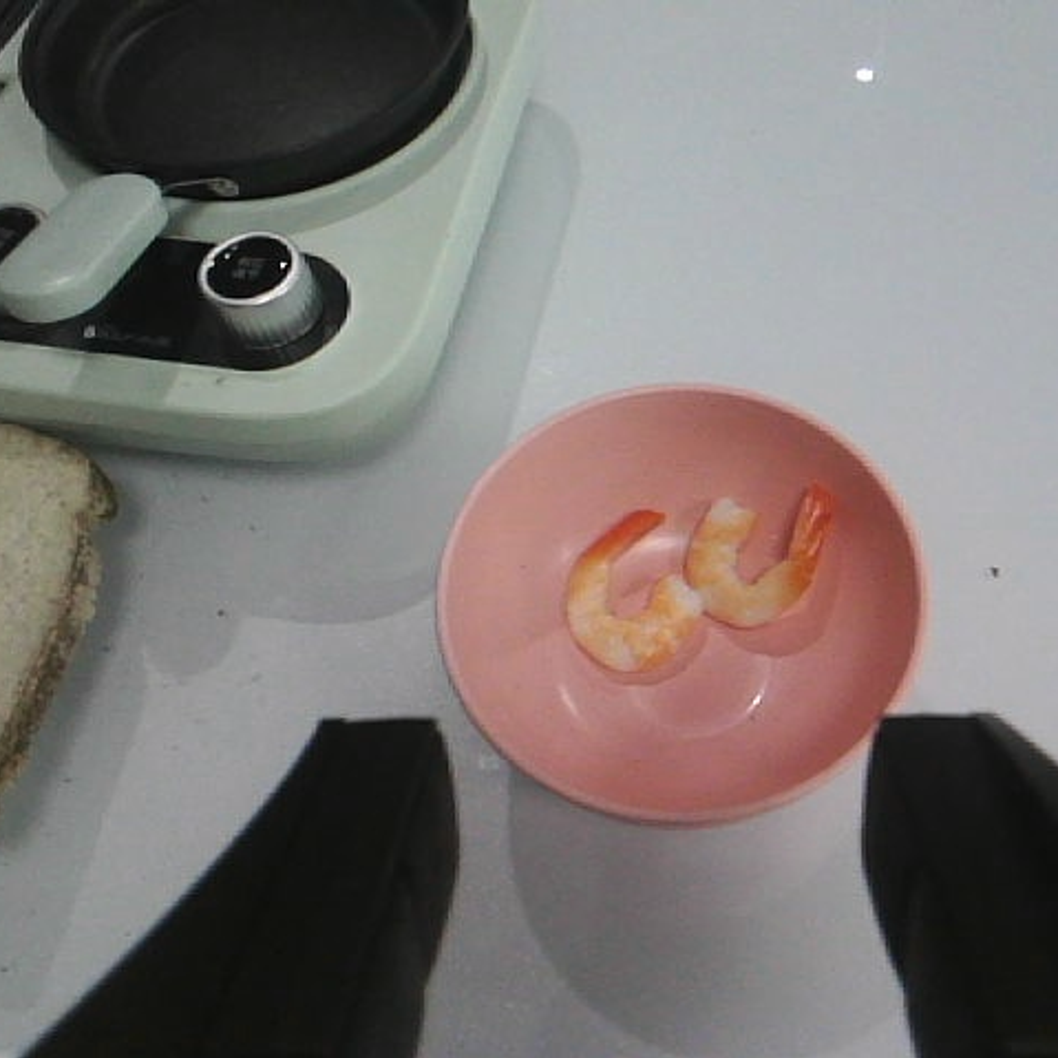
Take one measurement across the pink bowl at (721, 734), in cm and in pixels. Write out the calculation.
Physical size ~ 13.3 cm
Edge pixels: (438, 605), (924, 605)
Size in pixels = 924 - 438 = 486 px
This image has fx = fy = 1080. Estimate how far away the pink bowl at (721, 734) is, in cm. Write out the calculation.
Distance from the camera = focal length * physical size / size in pixels = 1080 * 13.3 / 486 = 29.6 cm
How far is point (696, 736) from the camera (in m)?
0.33
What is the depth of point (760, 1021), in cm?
29.4
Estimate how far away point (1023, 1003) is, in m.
0.08
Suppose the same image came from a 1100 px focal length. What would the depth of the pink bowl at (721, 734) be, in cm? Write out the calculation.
Distance from the camera = focal length * physical size / size in pixels = 1100 * 13.3 / 486 = 30.1 cm
